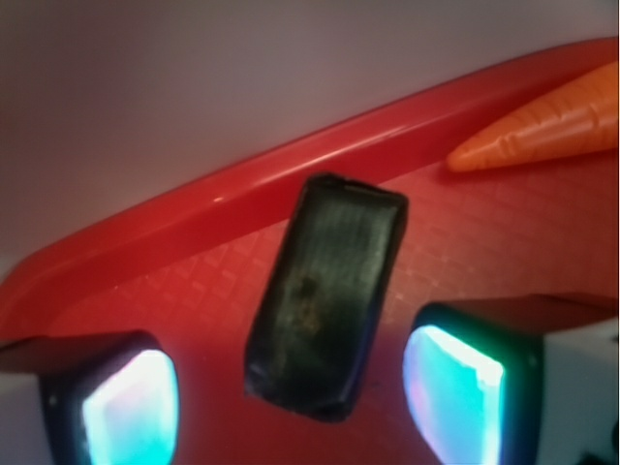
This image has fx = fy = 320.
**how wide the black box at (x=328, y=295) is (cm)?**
2.3

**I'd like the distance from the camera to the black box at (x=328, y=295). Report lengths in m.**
0.062

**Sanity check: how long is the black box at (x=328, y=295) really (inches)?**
1.8

